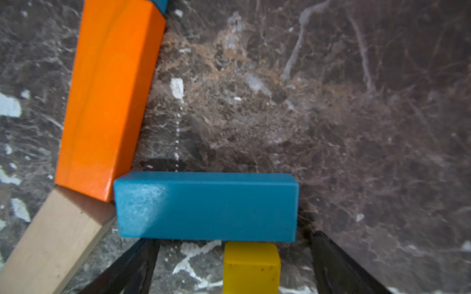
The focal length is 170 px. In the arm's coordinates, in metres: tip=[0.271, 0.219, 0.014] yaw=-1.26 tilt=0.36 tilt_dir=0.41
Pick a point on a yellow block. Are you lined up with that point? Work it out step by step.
Yellow block: at (252, 263)
Going straight down, the gripper lands at: (234, 241)
Error right in the picture ≈ 0.010 m
Error up in the picture ≈ -0.003 m
Picture right, in the arm's axes = (cos(yaw), sin(yaw)) = (cos(-1.26), sin(-1.26)) = (0.306, -0.952)
Picture up, in the arm's axes = (-sin(yaw), cos(yaw)) = (0.952, 0.306)
Move = error right · picture right + error up · picture up = 0.010 · (0.306, -0.952) + (-0.003) · (0.952, 0.306) = (0.000, -0.010) m
New position = tip + move = (0.271, 0.219) + (0.000, -0.010) = (0.271, 0.209) m
Distance to move = √(0.000² + (-0.010)²) = 0.010 m
Lined up (within 0.02 m)? 0.010 < 0.02, so yes
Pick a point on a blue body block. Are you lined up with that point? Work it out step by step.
Blue body block: at (169, 205)
Going straight down, the gripper lands at: (234, 241)
Error right in the picture ≈ -0.030 m
Error up in the picture ≈ 0.028 m
Picture right, in the arm's axes = (cos(yaw), sin(yaw)) = (cos(-1.26), sin(-1.26)) = (0.306, -0.952)
Picture up, in the arm's axes = (-sin(yaw), cos(yaw)) = (0.952, 0.306)
Move = error right · picture right + error up · picture up = -0.030 · (0.306, -0.952) + 0.028 · (0.952, 0.306) = (0.017, 0.037) m
New position = tip + move = (0.271, 0.219) + (0.017, 0.037) = (0.288, 0.256) m
Distance to move = √(0.017² + 0.037²) = 0.041 m
Lined up (within 0.02 m)? 0.041 ≥ 0.02, so no
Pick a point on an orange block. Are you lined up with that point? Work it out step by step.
Orange block: at (123, 26)
Going straight down, the gripper lands at: (234, 241)
Error right in the picture ≈ -0.047 m
Error up in the picture ≈ 0.101 m
Picture right, in the arm's axes = (cos(yaw), sin(yaw)) = (cos(-1.26), sin(-1.26)) = (0.306, -0.952)
Picture up, in the arm's axes = (-sin(yaw), cos(yaw)) = (0.952, 0.306)
Move = error right · picture right + error up · picture up = -0.047 · (0.306, -0.952) + 0.101 · (0.952, 0.306) = (0.082, 0.076) m
New position = tip + move = (0.271, 0.219) + (0.082, 0.076) = (0.353, 0.295) m
Distance to move = √(0.082² + 0.076²) = 0.112 m
Lined up (within 0.02 m)? 0.112 ≥ 0.02, so no
